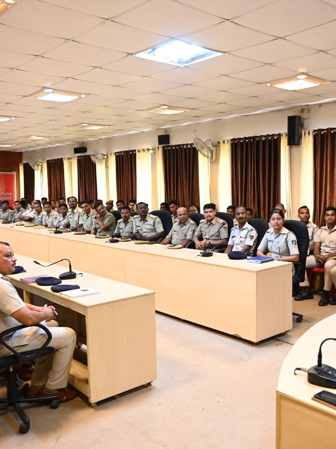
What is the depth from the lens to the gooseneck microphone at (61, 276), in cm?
350.6
